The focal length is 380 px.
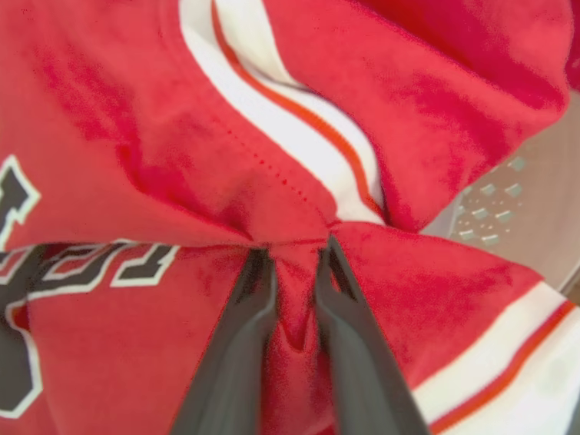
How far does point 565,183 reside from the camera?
0.482ft

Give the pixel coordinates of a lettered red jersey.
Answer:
(90,114)

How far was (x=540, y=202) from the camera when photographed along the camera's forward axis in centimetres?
15.4

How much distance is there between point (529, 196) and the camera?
0.16 m

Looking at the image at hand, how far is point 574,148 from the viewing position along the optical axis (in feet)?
0.48

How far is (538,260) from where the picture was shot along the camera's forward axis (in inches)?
5.60

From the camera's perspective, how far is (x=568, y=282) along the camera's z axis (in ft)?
0.42

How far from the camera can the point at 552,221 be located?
0.480ft
